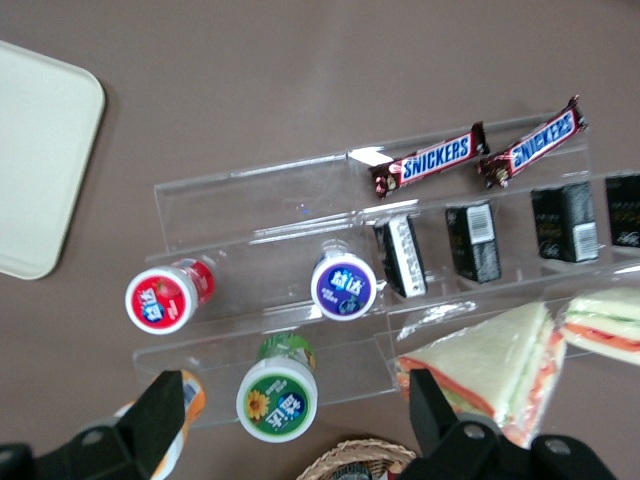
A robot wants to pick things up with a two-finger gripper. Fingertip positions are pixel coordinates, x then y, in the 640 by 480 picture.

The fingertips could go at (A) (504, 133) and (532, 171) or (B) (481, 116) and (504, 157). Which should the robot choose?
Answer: A

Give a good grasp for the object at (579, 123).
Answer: [[513, 130], [536, 166]]

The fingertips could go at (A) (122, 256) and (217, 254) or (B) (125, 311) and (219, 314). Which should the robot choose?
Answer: B

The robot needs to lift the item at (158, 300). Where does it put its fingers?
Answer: [[151, 257], [192, 333]]

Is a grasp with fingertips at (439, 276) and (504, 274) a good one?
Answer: Yes

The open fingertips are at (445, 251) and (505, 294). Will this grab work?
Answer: No

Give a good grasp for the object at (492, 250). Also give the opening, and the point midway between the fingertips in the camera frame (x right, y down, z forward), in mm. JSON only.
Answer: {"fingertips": [[435, 250], [504, 243]], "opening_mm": 68, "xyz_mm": [143, 7, 378]}

